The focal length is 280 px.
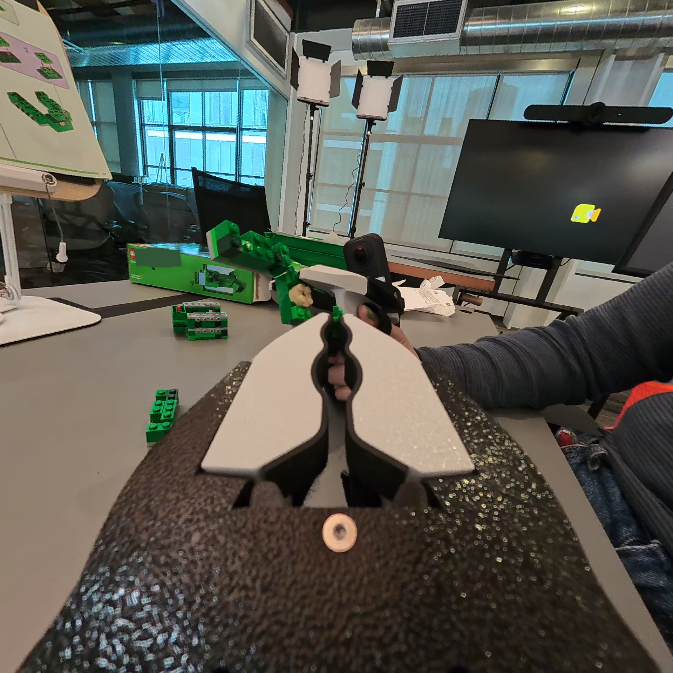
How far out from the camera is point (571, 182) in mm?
2290

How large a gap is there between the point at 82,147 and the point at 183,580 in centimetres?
52.2

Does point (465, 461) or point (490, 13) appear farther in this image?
point (490, 13)

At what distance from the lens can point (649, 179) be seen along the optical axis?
2137 millimetres

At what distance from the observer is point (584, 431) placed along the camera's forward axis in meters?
0.324

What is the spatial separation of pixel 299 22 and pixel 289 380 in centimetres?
529.3

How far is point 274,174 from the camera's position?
422.8 cm

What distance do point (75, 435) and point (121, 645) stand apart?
22.5 centimetres

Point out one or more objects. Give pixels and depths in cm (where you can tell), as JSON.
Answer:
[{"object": "long green lego assembly", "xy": [255, 251], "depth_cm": 15.6}, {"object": "grey table", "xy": [91, 382], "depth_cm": 25.7}, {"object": "green lego box", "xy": [189, 271]}, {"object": "green brick strip", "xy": [162, 413], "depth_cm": 21.2}, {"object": "instruction booklet", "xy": [36, 91], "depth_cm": 32.6}]

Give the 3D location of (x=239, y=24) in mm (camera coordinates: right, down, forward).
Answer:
(-1000, -3206, 2904)

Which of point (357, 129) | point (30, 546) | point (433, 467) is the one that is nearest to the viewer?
point (433, 467)

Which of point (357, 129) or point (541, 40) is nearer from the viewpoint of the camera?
point (541, 40)

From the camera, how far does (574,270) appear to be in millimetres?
3293

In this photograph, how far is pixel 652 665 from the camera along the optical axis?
4.0 cm

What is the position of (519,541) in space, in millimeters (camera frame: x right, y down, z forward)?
(34, 38, 52)

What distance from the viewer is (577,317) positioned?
1.110 ft

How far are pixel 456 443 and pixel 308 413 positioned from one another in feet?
0.126

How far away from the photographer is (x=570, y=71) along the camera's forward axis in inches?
121.19
